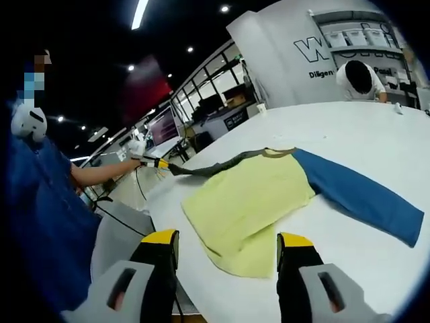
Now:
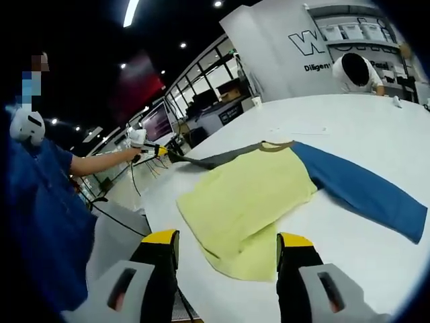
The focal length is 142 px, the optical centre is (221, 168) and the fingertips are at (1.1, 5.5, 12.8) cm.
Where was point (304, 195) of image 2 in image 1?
[302, 199]
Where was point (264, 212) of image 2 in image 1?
[264, 214]
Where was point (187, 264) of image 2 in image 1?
[187, 264]
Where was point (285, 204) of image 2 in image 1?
[284, 208]
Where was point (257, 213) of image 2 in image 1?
[257, 215]
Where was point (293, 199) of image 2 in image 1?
[292, 203]
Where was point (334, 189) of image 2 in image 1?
[331, 194]
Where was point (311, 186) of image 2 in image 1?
[309, 191]
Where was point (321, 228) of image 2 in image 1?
[317, 230]
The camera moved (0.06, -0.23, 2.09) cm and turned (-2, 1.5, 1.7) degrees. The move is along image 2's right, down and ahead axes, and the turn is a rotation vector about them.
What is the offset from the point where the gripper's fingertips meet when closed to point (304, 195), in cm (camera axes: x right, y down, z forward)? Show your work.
Same point in image 1: (302, 199)
Lens distortion: too large to triangulate
Depth ≈ 24.3 cm
Right of the camera ≈ 16.3 cm
Down from the camera ≈ 5.4 cm
From the fingertips = (right, down, depth) - fingertips = (16.3, 5.4, 24.3) - (1.1, 5.5, 12.8) = (15.2, -0.1, 11.5) cm
Is that point where the fingertips would close? no
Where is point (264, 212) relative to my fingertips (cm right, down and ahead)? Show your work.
Same point in image 1: (264, 214)
Lens distortion: small
Without the rotation = (264, 214) rotated by (2, -1.5, -1.7) degrees = (261, 207)
Parallax in y = 207 - 212 = -5 px, too small to triangulate
Depth ≈ 26.1 cm
Right of the camera ≈ 8.4 cm
Down from the camera ≈ 8.7 cm
From the fingertips = (right, down, depth) - fingertips = (8.4, 8.7, 26.1) - (1.1, 5.5, 12.8) = (7.3, 3.2, 13.3) cm
Is that point where the fingertips would close? no
